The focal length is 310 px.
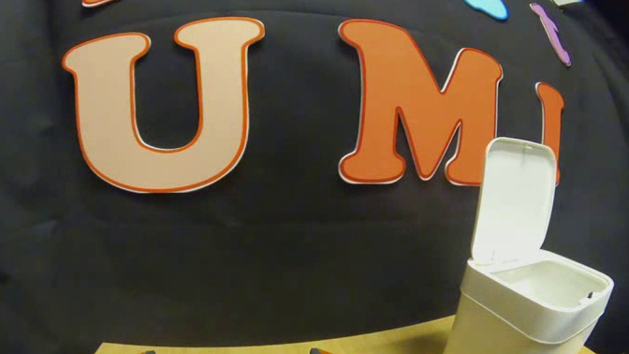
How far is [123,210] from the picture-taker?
1.354 feet

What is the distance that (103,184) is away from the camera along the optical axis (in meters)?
0.401

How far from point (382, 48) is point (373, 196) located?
0.297m

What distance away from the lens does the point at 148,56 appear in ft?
1.268

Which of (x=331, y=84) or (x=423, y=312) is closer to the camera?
(x=331, y=84)

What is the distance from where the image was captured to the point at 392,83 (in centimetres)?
49.4

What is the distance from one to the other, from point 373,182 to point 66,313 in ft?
2.114

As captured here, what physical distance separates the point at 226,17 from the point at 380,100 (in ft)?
0.950

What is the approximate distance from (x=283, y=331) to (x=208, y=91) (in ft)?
1.749

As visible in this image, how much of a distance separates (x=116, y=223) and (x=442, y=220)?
24.52 inches

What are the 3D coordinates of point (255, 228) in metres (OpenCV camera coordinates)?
(-0.098, 0.096, 0.482)

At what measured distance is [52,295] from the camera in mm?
343

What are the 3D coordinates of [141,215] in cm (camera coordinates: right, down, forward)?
(-27.8, 6.6, 42.3)

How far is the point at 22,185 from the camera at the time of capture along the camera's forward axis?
12.50 inches

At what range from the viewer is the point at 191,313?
474 mm

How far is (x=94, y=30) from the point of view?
1.137 ft

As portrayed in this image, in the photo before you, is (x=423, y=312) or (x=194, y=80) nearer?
(x=194, y=80)

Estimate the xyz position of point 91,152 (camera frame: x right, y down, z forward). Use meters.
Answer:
(-0.346, -0.060, 0.379)

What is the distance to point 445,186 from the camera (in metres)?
0.572

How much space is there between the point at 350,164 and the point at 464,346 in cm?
38.6
